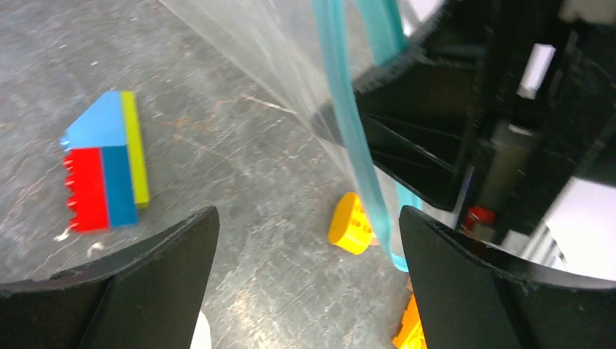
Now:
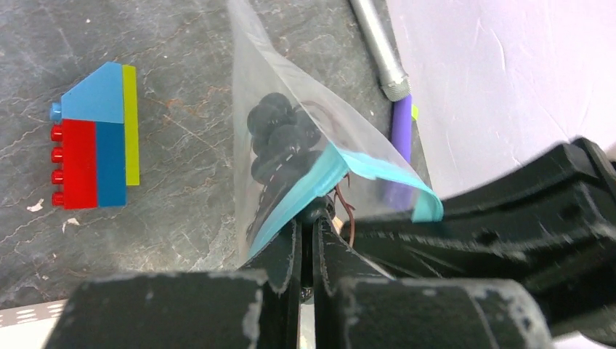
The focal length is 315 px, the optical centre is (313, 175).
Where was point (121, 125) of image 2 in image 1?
[125, 146]
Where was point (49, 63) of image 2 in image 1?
[64, 106]
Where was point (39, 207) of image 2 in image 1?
[65, 236]
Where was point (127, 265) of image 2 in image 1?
hidden
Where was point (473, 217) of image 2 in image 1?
moved
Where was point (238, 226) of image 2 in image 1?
[267, 235]
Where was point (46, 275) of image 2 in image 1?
hidden
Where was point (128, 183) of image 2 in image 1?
[137, 201]
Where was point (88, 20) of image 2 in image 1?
[94, 62]
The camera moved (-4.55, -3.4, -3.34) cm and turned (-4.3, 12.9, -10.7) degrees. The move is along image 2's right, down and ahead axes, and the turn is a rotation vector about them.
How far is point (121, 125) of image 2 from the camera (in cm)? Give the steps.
Match in image 1: (125, 146)
Lens distortion: small
With the camera's turn undone = (125, 146) rotated by (4.3, -12.9, 10.7) degrees = (22, 65)
Disparity in x = 22 - 121 = -99 px
Pixels from centre = 22 - 313 = -291 px
Depth = (focal length * move right - pixels from centre * move ahead) / disparity = (315 * (-4.55) - (-291) * (-3.34)) / (-99) = (-1433.25 - 971.94) / (-99) = -2405.19 / (-99) = 24.3 cm
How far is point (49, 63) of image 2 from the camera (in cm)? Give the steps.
Match in image 1: (64, 106)
Lens distortion: small
With the camera's turn undone = (64, 106) rotated by (4.3, -12.9, 10.7) degrees = (-63, -6)
Disparity in x = -63 - 49 = -112 px
Pixels from centre = -63 - 313 = -376 px
Depth = (focal length * move right - pixels from centre * move ahead) / disparity = (315 * (-4.55) - (-376) * (-3.34)) / (-112) = (-1433.25 - 1255.84) / (-112) = -2689.09 / (-112) = 24.0 cm
